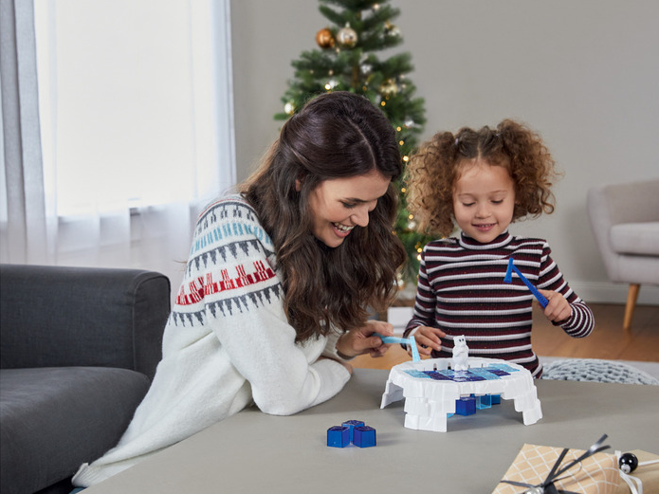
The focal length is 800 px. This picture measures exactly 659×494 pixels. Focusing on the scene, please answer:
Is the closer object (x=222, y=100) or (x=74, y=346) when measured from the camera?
(x=74, y=346)

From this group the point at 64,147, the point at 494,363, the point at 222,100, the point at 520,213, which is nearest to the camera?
the point at 494,363

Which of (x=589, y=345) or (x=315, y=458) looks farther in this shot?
(x=589, y=345)

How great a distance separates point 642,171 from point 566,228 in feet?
1.67

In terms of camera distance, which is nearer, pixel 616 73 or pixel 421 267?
pixel 421 267

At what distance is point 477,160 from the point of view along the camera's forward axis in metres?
1.38

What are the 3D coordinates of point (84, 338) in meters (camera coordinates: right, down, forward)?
(-0.53, 0.20, 1.74)

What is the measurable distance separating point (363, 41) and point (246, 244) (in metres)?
2.65

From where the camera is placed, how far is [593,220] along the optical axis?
3804 millimetres

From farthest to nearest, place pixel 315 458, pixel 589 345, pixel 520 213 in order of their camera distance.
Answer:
1. pixel 589 345
2. pixel 520 213
3. pixel 315 458

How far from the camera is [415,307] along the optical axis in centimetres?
150

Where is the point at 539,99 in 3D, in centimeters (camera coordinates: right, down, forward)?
(118, -83, 448)

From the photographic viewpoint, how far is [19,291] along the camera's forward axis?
5.85ft

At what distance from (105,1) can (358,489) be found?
270 centimetres

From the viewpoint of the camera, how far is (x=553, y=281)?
138cm

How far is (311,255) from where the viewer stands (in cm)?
113

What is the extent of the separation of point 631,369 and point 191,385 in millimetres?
839

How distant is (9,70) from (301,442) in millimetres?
1979

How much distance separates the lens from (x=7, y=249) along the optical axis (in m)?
2.55

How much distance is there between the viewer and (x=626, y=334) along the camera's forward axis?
3576mm

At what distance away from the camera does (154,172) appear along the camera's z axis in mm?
3399

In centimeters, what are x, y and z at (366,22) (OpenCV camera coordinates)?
(17, -101, 356)

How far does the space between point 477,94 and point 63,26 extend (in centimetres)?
254
